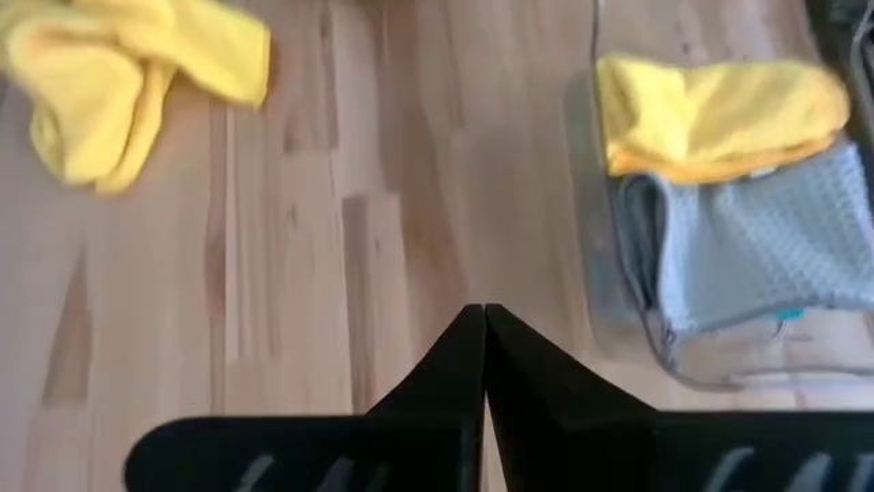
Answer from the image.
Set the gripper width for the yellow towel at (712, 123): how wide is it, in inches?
Something like 3.1 inches.

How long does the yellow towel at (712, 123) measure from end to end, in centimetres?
Maybe 14.8 centimetres.

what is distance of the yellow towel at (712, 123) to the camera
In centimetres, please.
Roughly 28.0 centimetres from the viewpoint.

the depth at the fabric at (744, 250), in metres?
0.274 metres, roughly.

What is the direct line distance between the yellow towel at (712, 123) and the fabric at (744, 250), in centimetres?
About 8.3 centimetres apart.

